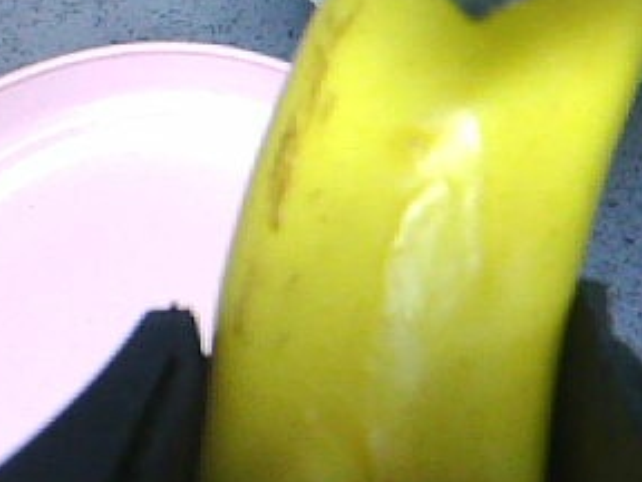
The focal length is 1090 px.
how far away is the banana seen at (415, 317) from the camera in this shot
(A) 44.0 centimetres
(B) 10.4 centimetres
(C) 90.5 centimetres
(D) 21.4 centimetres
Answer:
B
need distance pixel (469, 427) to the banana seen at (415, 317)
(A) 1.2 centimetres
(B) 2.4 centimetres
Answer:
A
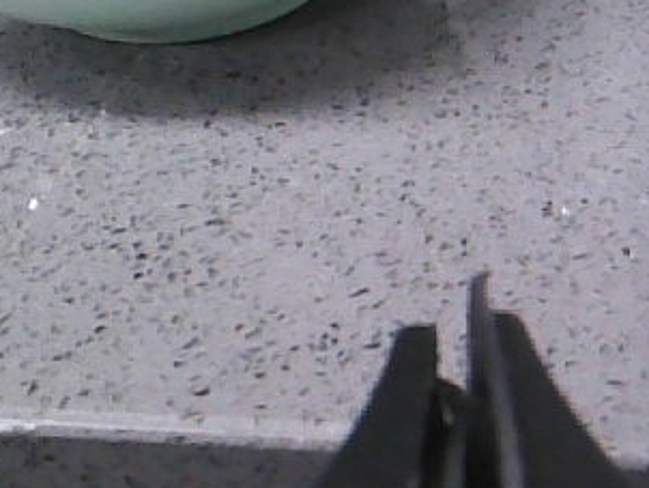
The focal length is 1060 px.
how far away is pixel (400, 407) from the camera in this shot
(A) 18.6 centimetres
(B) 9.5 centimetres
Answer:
B
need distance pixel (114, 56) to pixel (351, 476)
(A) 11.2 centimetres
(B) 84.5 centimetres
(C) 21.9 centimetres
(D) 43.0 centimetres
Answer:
C
